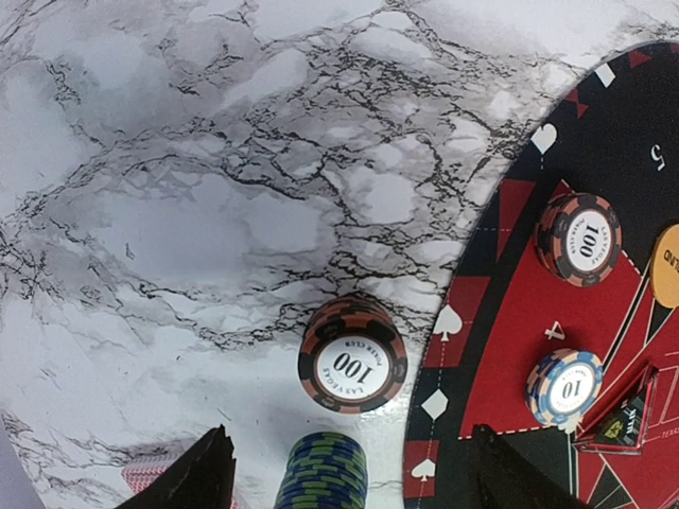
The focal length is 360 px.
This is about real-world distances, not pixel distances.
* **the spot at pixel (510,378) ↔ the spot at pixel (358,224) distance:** 11 cm.
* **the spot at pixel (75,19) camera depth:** 13 cm.
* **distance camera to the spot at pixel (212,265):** 15 cm.
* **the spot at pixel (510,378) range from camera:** 16 cm.
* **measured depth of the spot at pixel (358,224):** 15 cm.
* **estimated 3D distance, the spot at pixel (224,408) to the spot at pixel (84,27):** 22 cm.
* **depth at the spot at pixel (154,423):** 16 cm.
